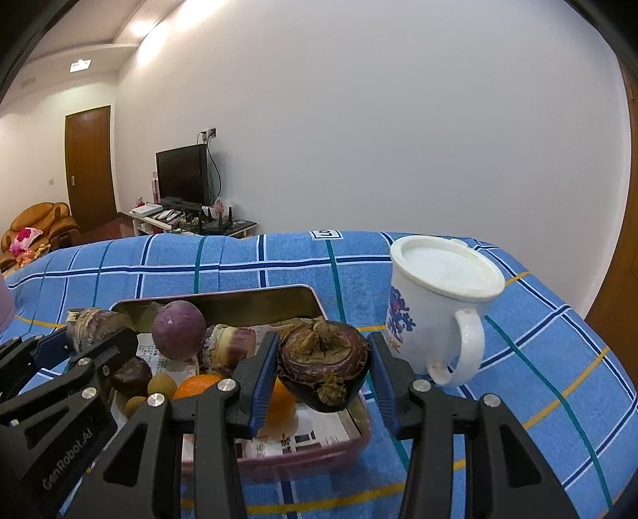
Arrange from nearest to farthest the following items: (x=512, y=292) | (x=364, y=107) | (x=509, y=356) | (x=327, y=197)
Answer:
(x=509, y=356) → (x=512, y=292) → (x=364, y=107) → (x=327, y=197)

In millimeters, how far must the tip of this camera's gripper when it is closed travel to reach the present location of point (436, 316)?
81

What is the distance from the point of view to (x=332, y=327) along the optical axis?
0.348 ft

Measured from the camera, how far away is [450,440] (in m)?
0.049

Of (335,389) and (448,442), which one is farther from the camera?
(335,389)

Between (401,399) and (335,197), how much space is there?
1192 millimetres

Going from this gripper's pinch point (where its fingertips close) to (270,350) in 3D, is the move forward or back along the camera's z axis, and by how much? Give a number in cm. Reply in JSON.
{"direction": "back", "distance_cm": 2.7}

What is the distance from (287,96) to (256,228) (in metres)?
0.841

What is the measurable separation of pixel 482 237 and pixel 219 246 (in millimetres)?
1032

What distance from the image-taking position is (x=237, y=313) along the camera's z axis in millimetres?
220

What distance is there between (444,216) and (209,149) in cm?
158.1

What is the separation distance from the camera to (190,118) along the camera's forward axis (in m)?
1.451

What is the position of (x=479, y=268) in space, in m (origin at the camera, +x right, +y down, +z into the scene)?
(0.134, -0.006, 0.178)

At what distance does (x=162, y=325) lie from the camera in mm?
158

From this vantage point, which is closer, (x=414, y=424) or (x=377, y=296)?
(x=414, y=424)

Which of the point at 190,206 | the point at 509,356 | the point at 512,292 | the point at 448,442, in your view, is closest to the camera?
the point at 448,442

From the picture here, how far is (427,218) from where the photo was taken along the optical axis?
39.19 inches

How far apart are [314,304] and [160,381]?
0.145 m

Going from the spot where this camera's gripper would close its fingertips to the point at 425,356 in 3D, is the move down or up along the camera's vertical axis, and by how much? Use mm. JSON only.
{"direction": "down", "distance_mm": 28}

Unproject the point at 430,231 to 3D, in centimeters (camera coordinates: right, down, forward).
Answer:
(48.4, -19.7, 101.1)

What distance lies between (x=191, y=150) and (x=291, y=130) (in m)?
0.798

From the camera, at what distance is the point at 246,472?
9.1cm

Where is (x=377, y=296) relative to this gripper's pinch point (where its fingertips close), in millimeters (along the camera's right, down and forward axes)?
(59, -14, 133)

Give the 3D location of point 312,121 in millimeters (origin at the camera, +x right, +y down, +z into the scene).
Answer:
(-47, -772, 1063)

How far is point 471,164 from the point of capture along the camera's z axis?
0.795 meters

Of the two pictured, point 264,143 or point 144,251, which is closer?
point 144,251

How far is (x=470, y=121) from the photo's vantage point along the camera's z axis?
713 mm
